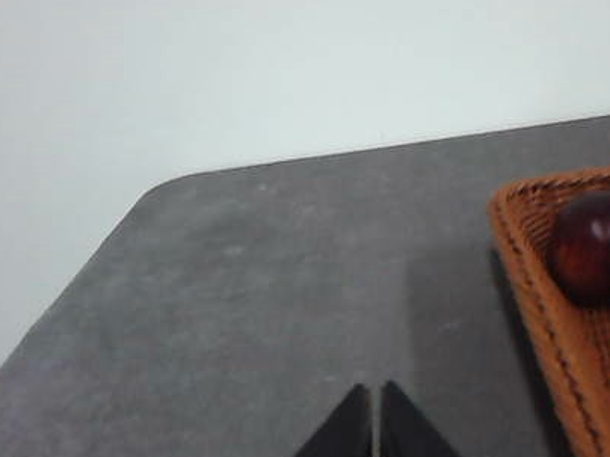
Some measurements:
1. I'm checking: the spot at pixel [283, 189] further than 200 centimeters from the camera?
No
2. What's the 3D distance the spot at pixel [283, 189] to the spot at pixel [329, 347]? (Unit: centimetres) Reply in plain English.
A straight line from the spot at pixel [283, 189] to the spot at pixel [329, 347] would be 29.9 centimeters long.
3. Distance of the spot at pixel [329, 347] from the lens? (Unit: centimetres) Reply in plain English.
The z-distance from the camera to the spot at pixel [329, 347] is 42.1 centimeters.
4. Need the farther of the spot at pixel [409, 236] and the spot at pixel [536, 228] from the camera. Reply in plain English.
Between the spot at pixel [409, 236] and the spot at pixel [536, 228], the greater distance from the camera belongs to the spot at pixel [409, 236].
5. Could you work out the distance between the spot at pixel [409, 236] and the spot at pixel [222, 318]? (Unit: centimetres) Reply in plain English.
Measured point to point, the spot at pixel [409, 236] and the spot at pixel [222, 318] are 16.1 centimeters apart.
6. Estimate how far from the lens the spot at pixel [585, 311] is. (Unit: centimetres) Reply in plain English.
The distance between the lens and the spot at pixel [585, 311] is 38.0 centimeters.
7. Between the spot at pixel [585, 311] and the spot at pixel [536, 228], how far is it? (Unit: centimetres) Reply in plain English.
Straight-line distance, the spot at pixel [536, 228] to the spot at pixel [585, 311]: 7.0 centimeters.
